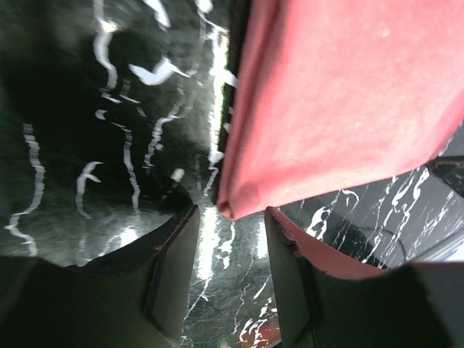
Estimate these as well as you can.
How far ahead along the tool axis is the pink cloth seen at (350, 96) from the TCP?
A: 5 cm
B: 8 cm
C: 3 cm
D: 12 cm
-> A
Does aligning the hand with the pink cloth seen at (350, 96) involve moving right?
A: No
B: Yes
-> B
